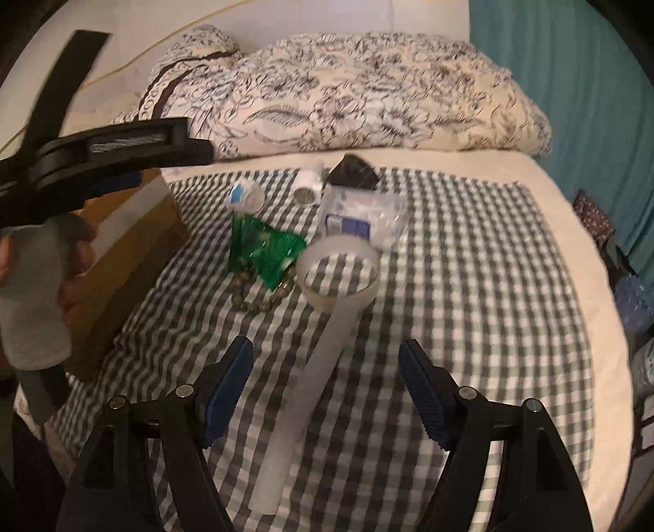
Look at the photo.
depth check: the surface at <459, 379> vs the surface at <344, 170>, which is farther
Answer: the surface at <344, 170>
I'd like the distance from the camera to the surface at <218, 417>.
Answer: 6.8 cm
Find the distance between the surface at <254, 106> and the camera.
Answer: 41.0 cm
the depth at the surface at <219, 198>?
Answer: 39.7 cm
